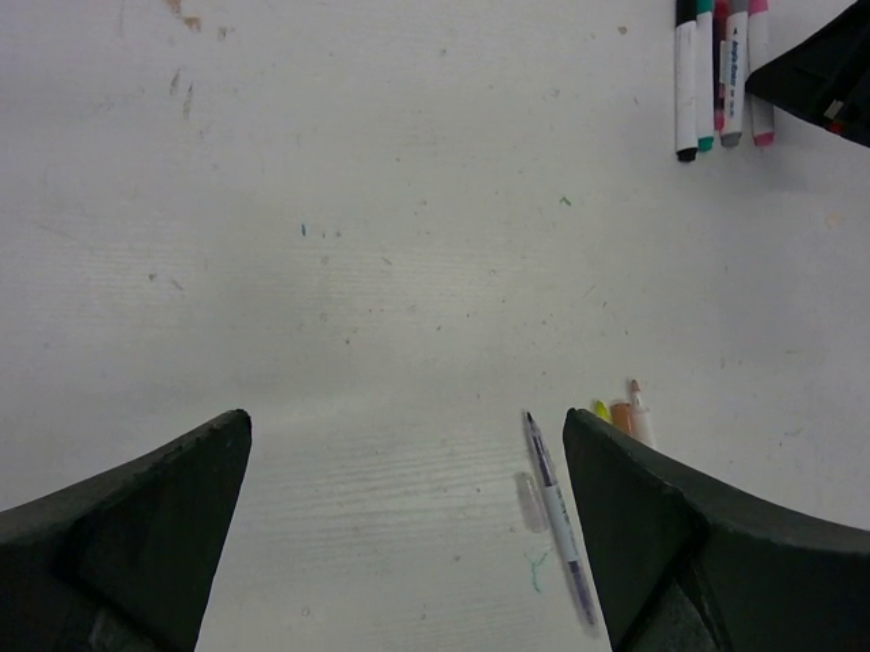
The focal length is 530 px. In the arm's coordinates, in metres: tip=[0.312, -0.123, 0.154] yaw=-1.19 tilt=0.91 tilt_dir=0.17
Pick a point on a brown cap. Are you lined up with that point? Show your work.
Brown cap: pixel (620, 410)
Where the gripper would land, going straight down: (353, 385)
Offset right in the image ~ 0.164 m
Offset up in the image ~ -0.017 m
Image right, in the arm's axes = (cos(yaw), sin(yaw)) = (cos(-1.19), sin(-1.19)) = (0.372, -0.928)
Image up, in the arm's axes = (-sin(yaw), cos(yaw)) = (0.928, 0.372)
Move = offset right * image right + offset up * image up = 0.164 * (0.372, -0.928) + (-0.017) * (0.928, 0.372) = (0.045, -0.159) m
Target = tip + move = (0.312, -0.123) + (0.045, -0.159) = (0.357, -0.282) m
Distance to move = sqrt(0.045**2 + (-0.159)**2) = 0.165 m
Lined up (within 0.02 m)? 0.165 >= 0.02, so no
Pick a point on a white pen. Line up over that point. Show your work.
White pen: pixel (645, 427)
Where the gripper would land, going straight down: (353, 385)
Offset right in the image ~ 0.180 m
Offset up in the image ~ -0.028 m
Image right, in the arm's axes = (cos(yaw), sin(yaw)) = (cos(-1.19), sin(-1.19)) = (0.372, -0.928)
Image up, in the arm's axes = (-sin(yaw), cos(yaw)) = (0.928, 0.372)
Move = offset right * image right + offset up * image up = 0.180 * (0.372, -0.928) + (-0.028) * (0.928, 0.372) = (0.041, -0.177) m
Target = tip + move = (0.312, -0.123) + (0.041, -0.177) = (0.353, -0.300) m
Distance to move = sqrt(0.041**2 + (-0.177)**2) = 0.182 m
Lined up already (within 0.02 m)? 0.182 >= 0.02, so no
